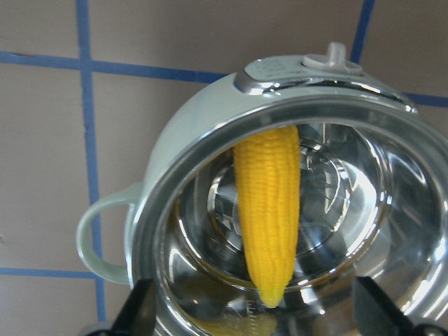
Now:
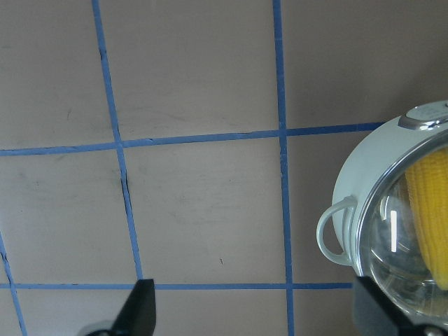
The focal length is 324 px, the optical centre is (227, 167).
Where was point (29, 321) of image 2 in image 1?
out of view
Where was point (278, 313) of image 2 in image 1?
[83, 306]
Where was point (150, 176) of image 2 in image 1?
out of view
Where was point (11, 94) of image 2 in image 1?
out of view
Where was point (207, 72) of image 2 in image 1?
out of view
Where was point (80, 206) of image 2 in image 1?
out of view
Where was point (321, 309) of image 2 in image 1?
hidden
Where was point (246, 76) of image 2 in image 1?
out of view
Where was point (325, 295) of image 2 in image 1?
hidden
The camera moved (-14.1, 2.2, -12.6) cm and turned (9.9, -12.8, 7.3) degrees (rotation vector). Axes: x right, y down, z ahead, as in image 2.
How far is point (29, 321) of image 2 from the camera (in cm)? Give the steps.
Same point in image 1: out of view, so can't triangulate
Estimated depth ≈ 58.5 cm
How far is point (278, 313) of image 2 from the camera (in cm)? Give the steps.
Same point in image 1: (83, 306)
Lens distortion: small
With the camera's turn undone = (83, 306) rotated by (-9.9, 12.8, -7.3) degrees = (176, 380)
Parallax in x = 176 − 278 = -102 px
Pixels from centre = 176 − 227 = -51 px
Depth = (focal length × move right − pixels from centre × move ahead) ÷ parallax = (324 × (-14.1) − (-51) × (-12.6)) ÷ (-102) = (-4568.4 − 642.6) ÷ (-102) = -5211 ÷ (-102) = 51.1 cm
